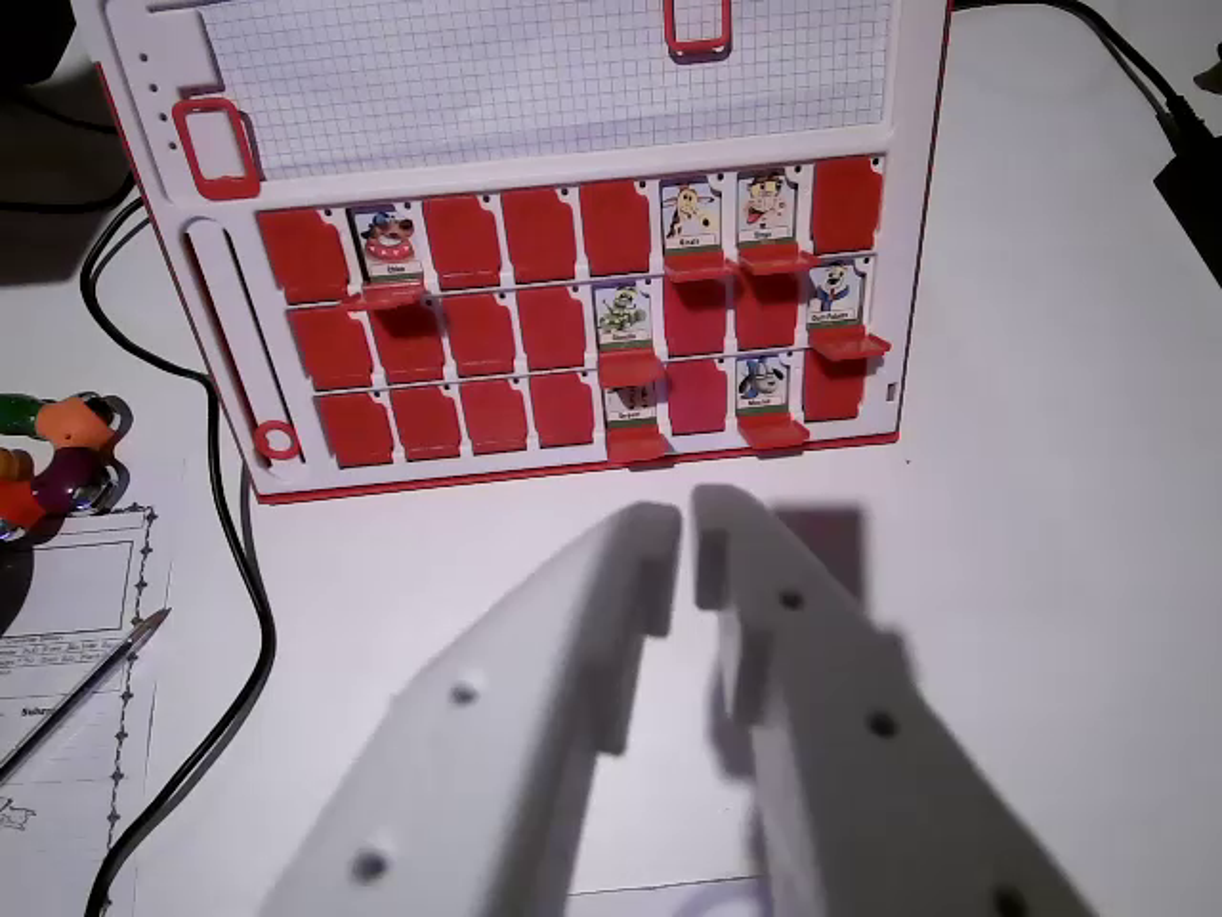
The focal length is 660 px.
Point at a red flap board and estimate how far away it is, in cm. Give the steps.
Pixel: (302, 243)
Opposite edges: (269, 264), (341, 244)
Apparent span = √((341 - 269)² + (264 - 244)²) = 75 px
True span ≈ 3.0 cm
Depth = focal length × true span / apparent span = 660 × 3.0 / 75 = 26.4 cm
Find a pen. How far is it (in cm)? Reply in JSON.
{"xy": [146, 629], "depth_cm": 30.4}
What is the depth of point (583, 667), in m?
0.069
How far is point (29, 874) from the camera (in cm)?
26.9
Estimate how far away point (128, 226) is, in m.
0.379
